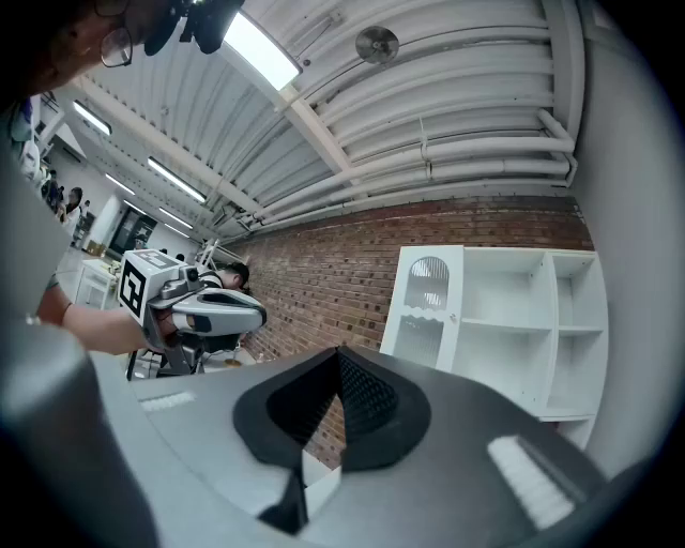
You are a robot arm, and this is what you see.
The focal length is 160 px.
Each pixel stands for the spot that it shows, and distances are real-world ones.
distance from pixel x=239, y=146 to pixel x=271, y=333 is roughly 2.25 metres
Looking through the camera, pixel x=238, y=145 is about 1.48 metres away.
The distance from the camera to the door located at x=425, y=304 comes out to 0.64 metres.
Seen from the camera, pixel x=239, y=146 lies further off than pixel x=451, y=209 by about 0.44 metres.
Pixel x=271, y=333 has a depth from the camera of 1.63 metres.
Seen from the camera, pixel x=451, y=263 lies at a depth of 0.64 metres.
